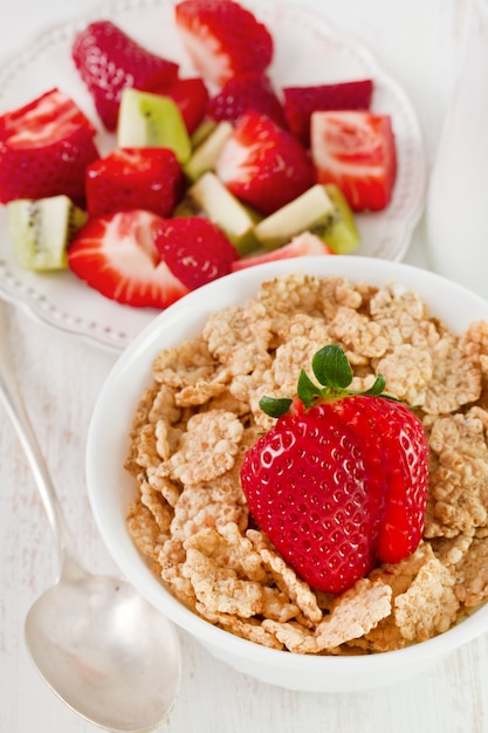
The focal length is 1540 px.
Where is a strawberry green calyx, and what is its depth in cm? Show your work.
Pixel: (329, 381)
Edge pixels: (260, 405), (382, 375)
Size in the image = √((382 - 260)² + (405 - 375)²) = 126 px
True size ≈ 2.7 cm
Depth = focal length × true size / size in the image = 1540 × 2.7 / 126 = 33.0 cm
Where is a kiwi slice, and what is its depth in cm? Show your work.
Pixel: (311, 219)
Edge pixels: (255, 226), (352, 217)
Size in the image = √((352 - 255)² + (226 - 217)²) = 97 px
True size ≈ 2.9 cm
Depth = focal length × true size / size in the image = 1540 × 2.9 / 97 = 46.0 cm
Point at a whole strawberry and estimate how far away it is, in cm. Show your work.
Pixel: (337, 475)
Edge pixels: (332, 344), (342, 590)
Size in the image = √((342 - 332)² + (590 - 344)²) = 246 px
True size ≈ 5.3 cm
Depth = focal length × true size / size in the image = 1540 × 5.3 / 246 = 33.2 cm
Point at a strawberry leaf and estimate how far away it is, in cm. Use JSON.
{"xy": [332, 368], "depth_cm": 33.0}
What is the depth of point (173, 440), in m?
0.368
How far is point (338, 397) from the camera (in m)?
0.333
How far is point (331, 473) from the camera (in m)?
0.329
